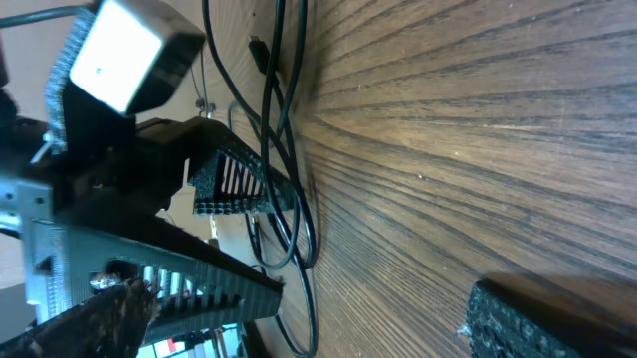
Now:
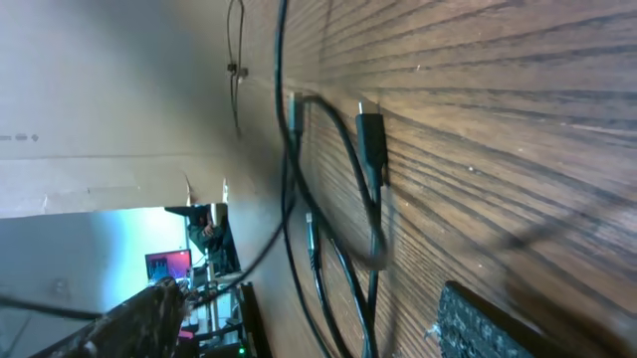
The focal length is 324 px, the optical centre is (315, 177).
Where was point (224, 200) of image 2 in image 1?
[213, 235]
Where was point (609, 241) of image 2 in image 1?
[541, 228]
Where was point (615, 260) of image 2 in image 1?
[549, 245]
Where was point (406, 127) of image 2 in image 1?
[359, 144]
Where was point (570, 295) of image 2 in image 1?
[522, 284]
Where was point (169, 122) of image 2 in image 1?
hidden
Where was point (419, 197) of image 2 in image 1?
[382, 209]
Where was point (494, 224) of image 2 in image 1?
[448, 226]
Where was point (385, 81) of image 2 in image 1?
[334, 102]
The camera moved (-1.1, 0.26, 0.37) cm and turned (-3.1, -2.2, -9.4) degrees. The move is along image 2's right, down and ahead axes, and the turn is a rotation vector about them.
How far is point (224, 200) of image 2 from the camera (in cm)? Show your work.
In image 1: (213, 235)
Lens distortion: small
With the camera's turn undone = (213, 235) rotated by (3.1, 2.2, 9.4) degrees = (221, 201)
Disparity in x = 221 - 224 = -3 px, too small to triangulate
Depth by eye ≈ 101.3 cm
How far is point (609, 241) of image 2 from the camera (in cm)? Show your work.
In image 1: (541, 228)
Lens distortion: small
With the camera's turn undone = (541, 228) rotated by (3.1, 2.2, 9.4) degrees = (547, 249)
Disparity in x = 547 - 609 = -62 px
Pixels from centre = 547 - 315 = 232 px
Depth = (focal length · move right - pixels from centre · move ahead) / disparity = (324 · (-1.1) - 232 · 0.37) / (-62) = (-356.4 - 85.84) / (-62) = -442.24 / (-62) = 7.1 cm
